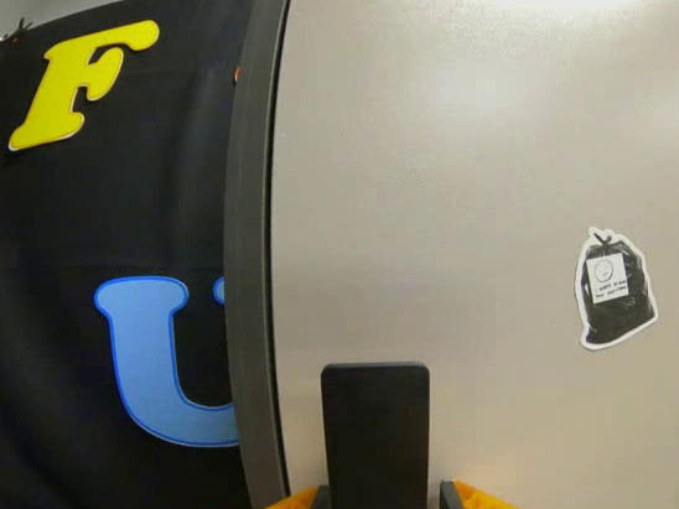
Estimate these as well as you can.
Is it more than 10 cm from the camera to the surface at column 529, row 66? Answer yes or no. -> Yes.
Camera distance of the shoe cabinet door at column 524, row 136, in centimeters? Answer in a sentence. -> The distance between the lens and the shoe cabinet door at column 524, row 136 is 15.6 cm.
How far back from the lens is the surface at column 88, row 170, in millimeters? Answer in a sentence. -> The depth of the surface at column 88, row 170 is 558 mm.
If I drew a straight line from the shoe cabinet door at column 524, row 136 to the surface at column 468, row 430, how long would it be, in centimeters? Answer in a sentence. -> The straight-line distance between the shoe cabinet door at column 524, row 136 and the surface at column 468, row 430 is 14.4 cm.
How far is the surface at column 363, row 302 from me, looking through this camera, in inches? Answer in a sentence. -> Along the camera's viewing axis, the surface at column 363, row 302 is 5.9 in out.
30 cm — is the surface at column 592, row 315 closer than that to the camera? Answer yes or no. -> Yes.
